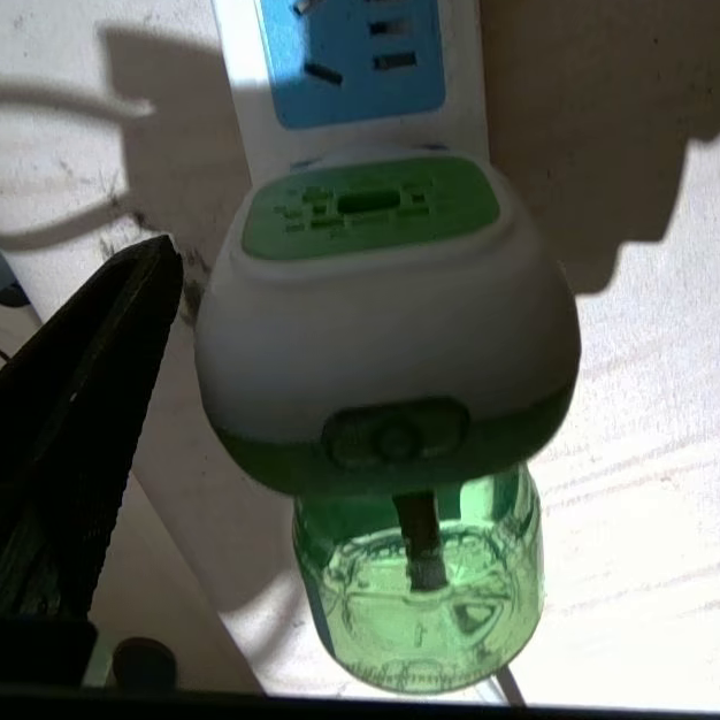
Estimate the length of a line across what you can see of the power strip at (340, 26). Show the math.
Real span ≈ 5.6 cm
Opposite edges: (222, 39), (478, 13)
Span in the image = √((478 - 222)² + (39 - 13)²) = 257 px
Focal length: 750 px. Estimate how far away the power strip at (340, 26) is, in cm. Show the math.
Distance = focal length · real span / span in the image = 750 · 5.6 / 257 = 16.3 cm
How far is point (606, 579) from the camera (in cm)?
27.3
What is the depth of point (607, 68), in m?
0.184
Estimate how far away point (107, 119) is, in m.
0.188
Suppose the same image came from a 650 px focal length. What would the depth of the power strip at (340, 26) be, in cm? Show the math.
Distance = focal length · real span / span in the image = 650 · 5.6 / 257 = 14.2 cm
